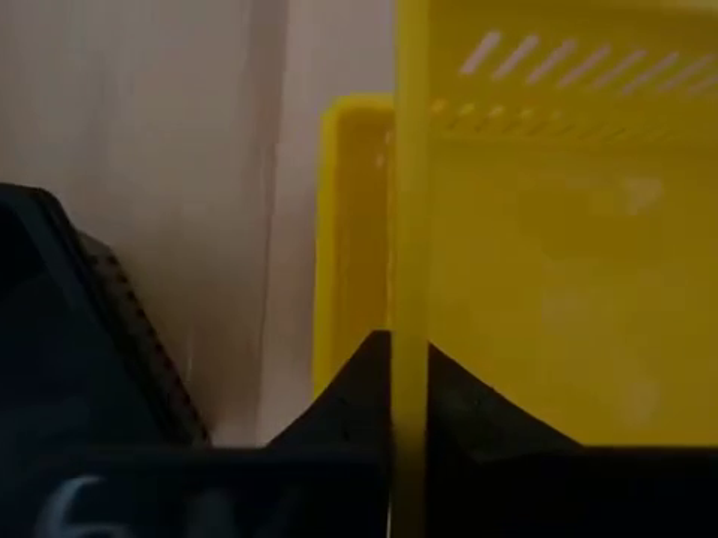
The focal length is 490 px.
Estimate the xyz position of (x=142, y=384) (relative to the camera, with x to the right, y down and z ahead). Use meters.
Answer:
(-0.058, 0.031, 0.127)

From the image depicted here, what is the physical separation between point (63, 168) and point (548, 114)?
0.17 m

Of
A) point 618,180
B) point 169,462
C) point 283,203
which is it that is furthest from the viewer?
point 283,203

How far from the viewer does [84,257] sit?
127mm

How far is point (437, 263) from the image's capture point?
14.9 cm

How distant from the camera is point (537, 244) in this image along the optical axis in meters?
0.15

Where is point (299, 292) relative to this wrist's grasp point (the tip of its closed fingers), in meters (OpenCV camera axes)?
(-0.032, -0.011, 0.079)

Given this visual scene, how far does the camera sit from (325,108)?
7.28 inches

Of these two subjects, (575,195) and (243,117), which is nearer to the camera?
(575,195)

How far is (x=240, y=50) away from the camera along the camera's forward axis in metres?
0.18

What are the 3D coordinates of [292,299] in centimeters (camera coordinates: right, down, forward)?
(-2.6, 1.2, 18.8)

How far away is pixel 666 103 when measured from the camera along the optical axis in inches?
5.62

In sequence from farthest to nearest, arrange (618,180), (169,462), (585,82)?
(618,180) > (585,82) > (169,462)

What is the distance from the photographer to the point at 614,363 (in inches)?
6.26

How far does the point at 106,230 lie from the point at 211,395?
74 mm

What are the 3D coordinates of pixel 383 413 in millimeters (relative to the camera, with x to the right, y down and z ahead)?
(3, 20, 68)

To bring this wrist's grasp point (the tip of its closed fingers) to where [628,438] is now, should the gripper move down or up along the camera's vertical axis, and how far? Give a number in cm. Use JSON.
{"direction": "down", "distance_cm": 3.6}

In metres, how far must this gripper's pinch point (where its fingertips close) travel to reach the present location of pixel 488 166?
0.07

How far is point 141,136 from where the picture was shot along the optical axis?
0.587 feet

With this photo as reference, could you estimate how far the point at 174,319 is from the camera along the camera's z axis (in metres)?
0.18

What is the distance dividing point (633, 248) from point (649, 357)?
0.04 metres

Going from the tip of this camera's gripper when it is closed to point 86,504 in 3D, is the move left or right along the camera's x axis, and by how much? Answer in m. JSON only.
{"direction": "left", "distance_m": 0.028}

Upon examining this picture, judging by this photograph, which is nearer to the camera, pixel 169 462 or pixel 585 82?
pixel 169 462

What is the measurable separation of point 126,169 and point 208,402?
9.4 centimetres

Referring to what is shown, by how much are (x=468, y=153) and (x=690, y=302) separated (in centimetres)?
9.2

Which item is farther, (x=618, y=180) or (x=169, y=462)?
(x=618, y=180)
